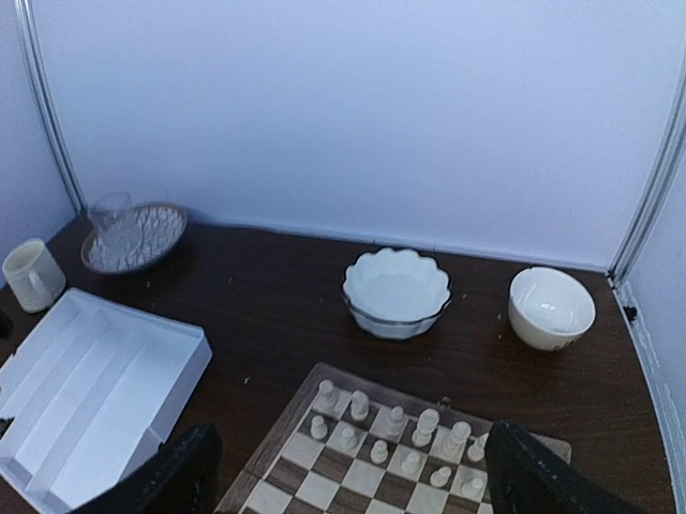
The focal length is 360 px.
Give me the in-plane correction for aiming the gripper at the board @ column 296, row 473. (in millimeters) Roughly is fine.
left: 48 mm, then down: 205 mm
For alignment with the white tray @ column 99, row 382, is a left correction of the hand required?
yep
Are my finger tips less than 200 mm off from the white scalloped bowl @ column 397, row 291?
nope
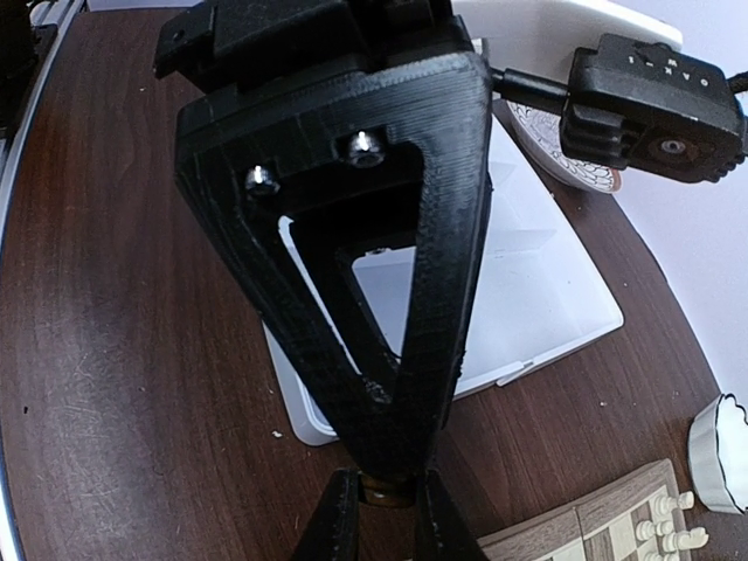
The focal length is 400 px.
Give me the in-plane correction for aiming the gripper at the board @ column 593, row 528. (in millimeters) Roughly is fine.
right: 139 mm, then down: 146 mm
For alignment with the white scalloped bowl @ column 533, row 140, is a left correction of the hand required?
nope
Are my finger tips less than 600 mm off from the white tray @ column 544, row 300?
yep
